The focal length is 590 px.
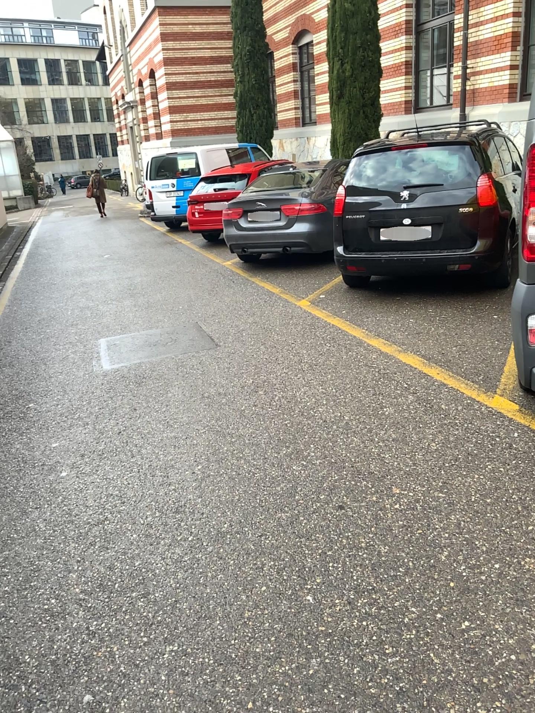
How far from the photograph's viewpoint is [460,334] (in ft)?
15.8

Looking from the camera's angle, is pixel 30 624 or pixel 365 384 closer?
pixel 30 624

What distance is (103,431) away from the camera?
12.3 feet

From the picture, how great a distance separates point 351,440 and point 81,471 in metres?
1.52

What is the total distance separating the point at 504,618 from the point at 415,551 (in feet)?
1.41

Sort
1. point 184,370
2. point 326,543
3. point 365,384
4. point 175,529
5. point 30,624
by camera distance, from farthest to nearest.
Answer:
point 184,370 > point 365,384 > point 175,529 > point 326,543 > point 30,624

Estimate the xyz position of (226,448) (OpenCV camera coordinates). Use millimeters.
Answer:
(-232, 569, 3383)

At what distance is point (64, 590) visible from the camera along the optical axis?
93.0 inches

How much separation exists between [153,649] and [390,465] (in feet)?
4.89

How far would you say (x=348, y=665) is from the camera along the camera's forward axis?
188cm

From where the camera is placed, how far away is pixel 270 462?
125 inches

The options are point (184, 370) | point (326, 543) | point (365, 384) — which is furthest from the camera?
point (184, 370)

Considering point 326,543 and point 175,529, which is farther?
point 175,529

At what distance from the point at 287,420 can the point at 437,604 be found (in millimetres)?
1698

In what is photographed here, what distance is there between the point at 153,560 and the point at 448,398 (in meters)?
2.11

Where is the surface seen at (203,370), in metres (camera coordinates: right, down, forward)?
(-0.49, 0.17, 4.65)

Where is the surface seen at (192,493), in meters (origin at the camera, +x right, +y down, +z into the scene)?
(-0.37, 0.72, 2.95)

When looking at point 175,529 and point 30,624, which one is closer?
point 30,624

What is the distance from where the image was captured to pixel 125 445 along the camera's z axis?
3.54 metres

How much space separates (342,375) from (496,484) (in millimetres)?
1631

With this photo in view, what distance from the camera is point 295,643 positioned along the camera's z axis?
1982 millimetres

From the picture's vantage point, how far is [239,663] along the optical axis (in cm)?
193

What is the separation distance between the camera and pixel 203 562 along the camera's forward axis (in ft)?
7.97
